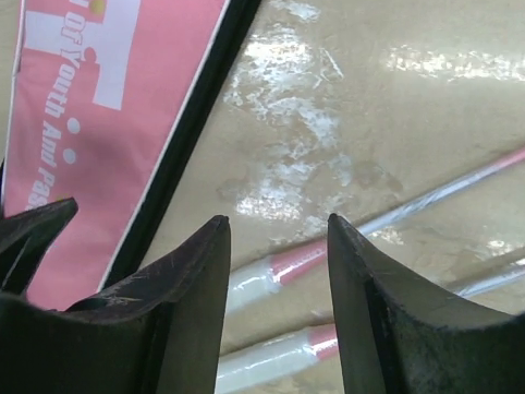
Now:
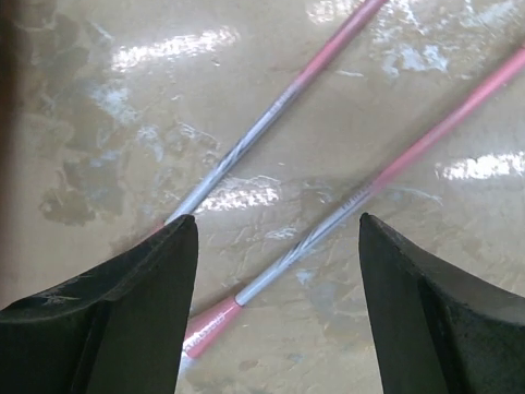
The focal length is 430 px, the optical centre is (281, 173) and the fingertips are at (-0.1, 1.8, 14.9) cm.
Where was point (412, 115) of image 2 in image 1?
out of view
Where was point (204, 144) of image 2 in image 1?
[390, 185]
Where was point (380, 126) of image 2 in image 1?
out of view
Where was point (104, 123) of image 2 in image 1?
[306, 140]
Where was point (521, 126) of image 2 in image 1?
out of view
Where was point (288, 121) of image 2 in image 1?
[472, 191]
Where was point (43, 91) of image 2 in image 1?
[259, 97]
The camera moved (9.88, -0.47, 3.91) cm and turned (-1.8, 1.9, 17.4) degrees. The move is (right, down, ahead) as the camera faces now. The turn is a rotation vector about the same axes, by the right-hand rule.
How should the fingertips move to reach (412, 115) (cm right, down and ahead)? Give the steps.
In image 1: out of view, so can't triangulate
Depth ≈ 20.5 cm
Right of the camera = (x − centre x) × depth ÷ focal length = (412 − 281) × 20.5 ÷ 430 = 6.2 cm
Down from the camera = (y − centre y) × depth ÷ focal length = (115 − 173) × 20.5 ÷ 430 = -2.8 cm
From the fingertips = (right, down, depth) − fingertips = (6.2, -2.8, 20.5) − (-0.1, 1.8, 14.9) = (6.3, -4.6, 5.6) cm
If I closed now, would that point be between the fingertips? no
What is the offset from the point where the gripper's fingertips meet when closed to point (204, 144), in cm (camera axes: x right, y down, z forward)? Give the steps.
In image 1: (390, 185)
Lens distortion: small
Without the rotation = (390, 185) rotated by (1.8, -1.9, -17.4) degrees = (372, 141)
Shift in x = 372 − 204 = 168 px
Pixels from centre = 372 − 281 = 91 px
Depth = (focal length × move right − pixels from centre × move ahead) ÷ shift = (430 × 9.88 − 91 × 3.91) ÷ 168 = (4248.4 − 355.81) ÷ 168 = 3892.59 ÷ 168 = 23.2 cm
Right of the camera = (x − centre x) × depth ÷ focal length = (204 − 281) × 23.2 ÷ 430 = -4.2 cm
Down from the camera = (y − centre y) × depth ÷ focal length = (144 − 173) × 23.2 ÷ 430 = -1.6 cm
From the fingertips = (right, down, depth) − fingertips = (-4.2, -1.6, 23.2) − (-0.1, 1.8, 14.9) = (-4.1, -3.4, 8.3) cm
If I closed now, would that point be between the fingertips? no
